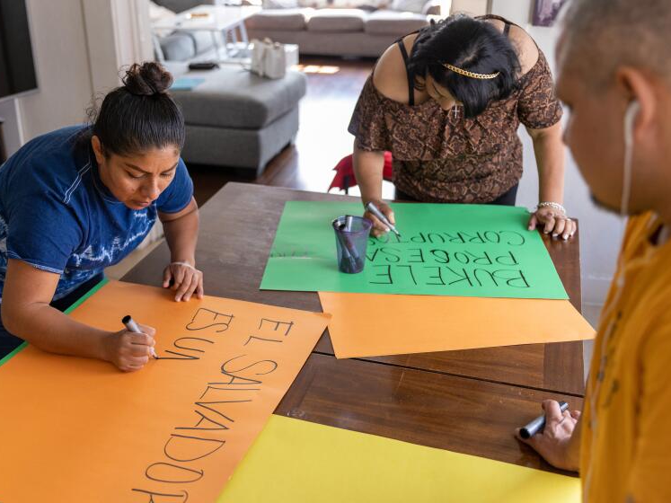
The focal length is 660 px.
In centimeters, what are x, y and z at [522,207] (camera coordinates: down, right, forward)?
(-11, 48, 171)

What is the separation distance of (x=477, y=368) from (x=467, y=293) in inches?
9.8

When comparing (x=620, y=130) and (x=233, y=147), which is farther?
(x=233, y=147)

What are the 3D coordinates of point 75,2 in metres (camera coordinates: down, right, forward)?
(-1.08, -1.12, 2.84)

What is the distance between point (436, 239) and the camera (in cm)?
152

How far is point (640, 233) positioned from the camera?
67 cm

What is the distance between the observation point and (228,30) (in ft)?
24.9

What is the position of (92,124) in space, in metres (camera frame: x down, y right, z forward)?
(-0.24, -0.46, 1.26)

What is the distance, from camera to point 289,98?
455 centimetres

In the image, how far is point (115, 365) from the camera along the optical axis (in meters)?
1.07

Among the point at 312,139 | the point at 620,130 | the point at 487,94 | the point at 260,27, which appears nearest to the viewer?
the point at 620,130

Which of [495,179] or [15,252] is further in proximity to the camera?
[495,179]

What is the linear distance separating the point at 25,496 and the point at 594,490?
2.17 feet

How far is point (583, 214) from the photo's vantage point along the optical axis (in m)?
2.73

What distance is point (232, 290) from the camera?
51.8 inches

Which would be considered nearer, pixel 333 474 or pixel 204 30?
pixel 333 474

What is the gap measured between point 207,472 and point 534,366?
56 centimetres

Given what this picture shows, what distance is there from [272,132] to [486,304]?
330 centimetres

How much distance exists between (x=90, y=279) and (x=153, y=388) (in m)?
0.46

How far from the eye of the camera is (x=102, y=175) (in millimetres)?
1196

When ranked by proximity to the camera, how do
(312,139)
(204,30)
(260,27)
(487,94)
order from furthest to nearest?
(260,27), (204,30), (312,139), (487,94)

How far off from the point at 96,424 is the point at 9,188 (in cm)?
51

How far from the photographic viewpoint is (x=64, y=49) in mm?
2966
